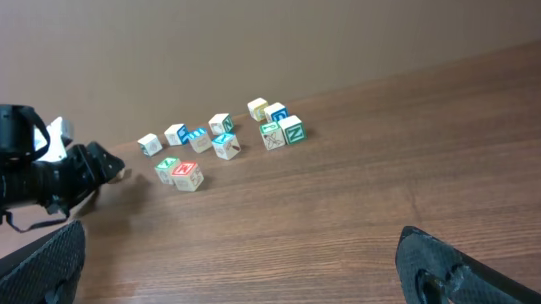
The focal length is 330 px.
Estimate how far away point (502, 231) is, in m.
0.26
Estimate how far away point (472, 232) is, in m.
0.27
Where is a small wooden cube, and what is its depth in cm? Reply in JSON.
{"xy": [271, 133], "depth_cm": 48.5}
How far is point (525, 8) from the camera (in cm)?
50.6
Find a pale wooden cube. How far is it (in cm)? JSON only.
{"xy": [187, 175], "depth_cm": 45.4}
